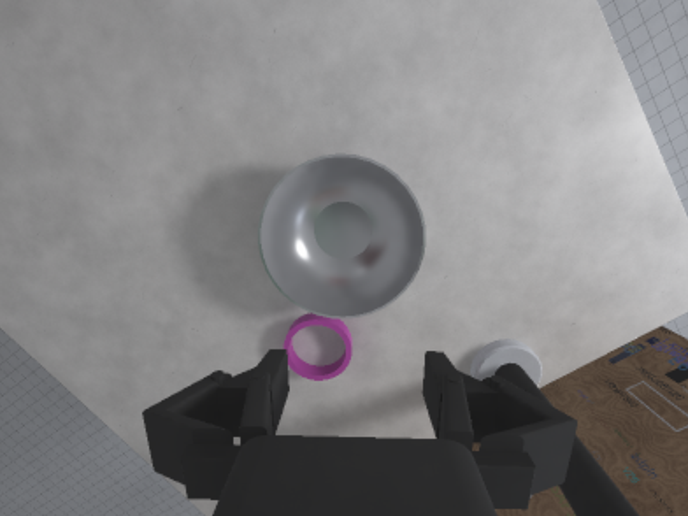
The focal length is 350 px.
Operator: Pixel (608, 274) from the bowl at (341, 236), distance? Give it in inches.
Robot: Around 13.5 inches
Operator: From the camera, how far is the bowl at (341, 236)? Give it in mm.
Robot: Around 432 millimetres
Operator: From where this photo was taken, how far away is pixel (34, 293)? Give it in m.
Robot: Around 0.469 metres
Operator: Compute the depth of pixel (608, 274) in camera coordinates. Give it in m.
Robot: Around 0.438 metres
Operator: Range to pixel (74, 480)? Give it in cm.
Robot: Around 166.9 centimetres
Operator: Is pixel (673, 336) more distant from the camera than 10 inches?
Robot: Yes
